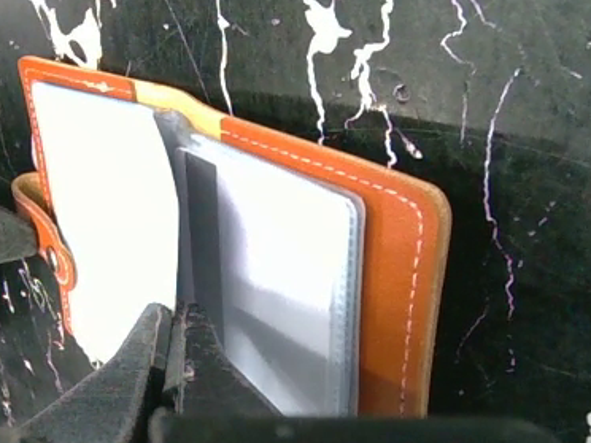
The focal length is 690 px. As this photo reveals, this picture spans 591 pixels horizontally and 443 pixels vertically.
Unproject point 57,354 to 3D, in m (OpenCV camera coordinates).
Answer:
(-0.099, 0.056, 0.277)

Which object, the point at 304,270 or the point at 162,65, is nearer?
the point at 304,270

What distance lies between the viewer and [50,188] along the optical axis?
0.217m

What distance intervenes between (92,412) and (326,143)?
79 mm

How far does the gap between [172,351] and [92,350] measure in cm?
12.9

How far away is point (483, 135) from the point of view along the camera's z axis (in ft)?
0.390

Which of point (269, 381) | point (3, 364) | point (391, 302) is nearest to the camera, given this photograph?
point (391, 302)

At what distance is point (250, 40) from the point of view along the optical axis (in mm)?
148

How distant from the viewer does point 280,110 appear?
5.84 inches

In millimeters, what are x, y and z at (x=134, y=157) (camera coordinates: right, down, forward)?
(-40, -16, 167)

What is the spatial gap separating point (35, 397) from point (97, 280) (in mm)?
141

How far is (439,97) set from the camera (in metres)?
0.122

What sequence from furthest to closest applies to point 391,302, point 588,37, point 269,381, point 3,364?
point 3,364
point 269,381
point 391,302
point 588,37

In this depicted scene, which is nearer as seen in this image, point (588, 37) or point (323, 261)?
point (588, 37)

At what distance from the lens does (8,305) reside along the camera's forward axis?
30.1cm

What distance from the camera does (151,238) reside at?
17.1cm

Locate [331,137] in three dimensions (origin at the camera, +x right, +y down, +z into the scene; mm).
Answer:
(7, -17, 141)

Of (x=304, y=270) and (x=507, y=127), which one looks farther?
(x=304, y=270)

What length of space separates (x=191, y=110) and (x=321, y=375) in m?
0.066

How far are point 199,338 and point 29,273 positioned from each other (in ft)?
0.600

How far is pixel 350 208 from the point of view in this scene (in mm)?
124

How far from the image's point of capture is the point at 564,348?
0.121m
